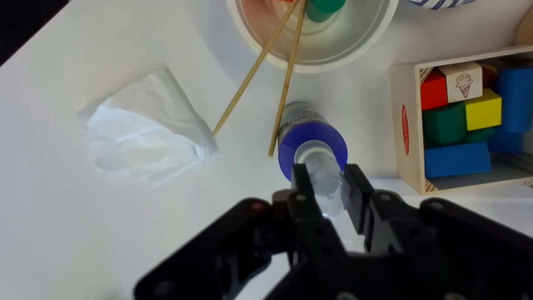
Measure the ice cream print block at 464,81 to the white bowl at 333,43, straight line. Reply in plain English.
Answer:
The distance of the ice cream print block at 464,81 from the white bowl at 333,43 is about 0.130m.
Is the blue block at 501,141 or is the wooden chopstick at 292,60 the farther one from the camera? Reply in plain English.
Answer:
Comparing the blue block at 501,141 with the wooden chopstick at 292,60, the object at greater depth is the blue block.
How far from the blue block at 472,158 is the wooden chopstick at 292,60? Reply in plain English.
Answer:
The distance of the wooden chopstick at 292,60 from the blue block at 472,158 is about 0.205m.
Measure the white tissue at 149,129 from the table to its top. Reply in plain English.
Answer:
As it sits, the white tissue at 149,129 is 0.030m tall.
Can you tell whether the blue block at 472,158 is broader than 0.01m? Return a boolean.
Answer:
true
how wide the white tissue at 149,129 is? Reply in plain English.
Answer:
For the white tissue at 149,129, the width is 0.131m.
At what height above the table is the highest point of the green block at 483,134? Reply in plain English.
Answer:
The top of the green block at 483,134 is 0.042m above the table.
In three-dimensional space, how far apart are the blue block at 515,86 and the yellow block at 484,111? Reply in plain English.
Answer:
The actual distance between the blue block at 515,86 and the yellow block at 484,111 is close to 0.035m.
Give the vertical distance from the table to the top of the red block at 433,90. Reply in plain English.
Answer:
Measured up from the table, the highest point of the red block at 433,90 is at 0.051m.
